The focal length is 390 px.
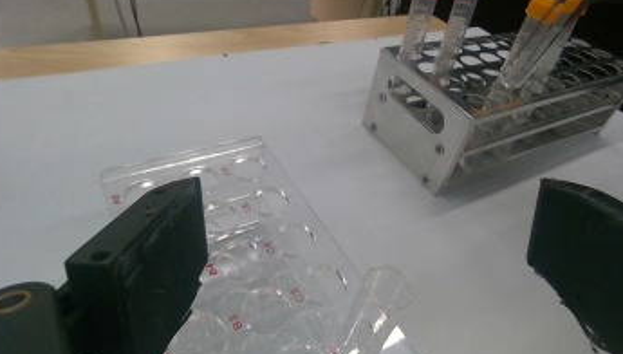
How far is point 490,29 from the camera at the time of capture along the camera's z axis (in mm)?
1247

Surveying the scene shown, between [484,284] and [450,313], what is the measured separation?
36 millimetres

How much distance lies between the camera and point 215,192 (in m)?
0.180

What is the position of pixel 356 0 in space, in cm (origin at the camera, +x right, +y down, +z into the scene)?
(20.8, -80.0, 180.2)

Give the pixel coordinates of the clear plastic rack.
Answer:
[242, 246]

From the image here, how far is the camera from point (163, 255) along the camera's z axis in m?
0.076

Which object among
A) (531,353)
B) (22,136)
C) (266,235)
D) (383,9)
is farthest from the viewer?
(383,9)

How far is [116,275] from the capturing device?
0.208ft

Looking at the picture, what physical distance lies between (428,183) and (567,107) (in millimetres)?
143

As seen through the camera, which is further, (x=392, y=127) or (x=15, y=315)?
(x=392, y=127)

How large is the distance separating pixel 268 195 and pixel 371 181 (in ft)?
0.454

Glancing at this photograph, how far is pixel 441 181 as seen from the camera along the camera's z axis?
29.1cm

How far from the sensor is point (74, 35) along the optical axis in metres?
1.826

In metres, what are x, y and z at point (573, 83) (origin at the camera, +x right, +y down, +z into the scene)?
(0.213, -0.076, 0.311)

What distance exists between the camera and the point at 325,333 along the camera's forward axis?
13.8cm

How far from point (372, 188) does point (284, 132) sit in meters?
0.092

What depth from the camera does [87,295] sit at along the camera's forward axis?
0.064 m

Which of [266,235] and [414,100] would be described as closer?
[266,235]
